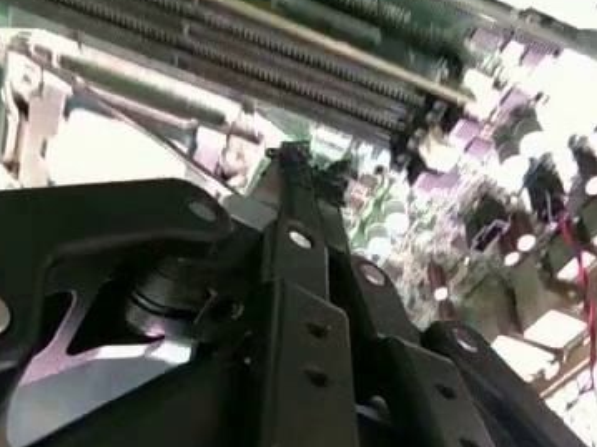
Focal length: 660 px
Tell me the distance from the viewpoint to the spot at pixel 90,47. Give it in m. Answer in a sentence. From where the picture was taken, the spot at pixel 90,47 is about 0.19 meters away.
Estimate the distance between the camera and the spot at pixel 526,225. Give it in m. Answer in a sentence. The camera depth at the spot at pixel 526,225 is 0.22 meters.
Relative to the spot at pixel 478,115, how far back does the spot at pixel 529,190 sit in m? Answer in a sentence. The distance from the camera to the spot at pixel 529,190 minus the distance to the spot at pixel 478,115 comes out to 0.03 meters.
What's the depth to the spot at pixel 22,153 in m? Answer in a sentence. The z-distance from the camera to the spot at pixel 22,153 is 0.21 meters.
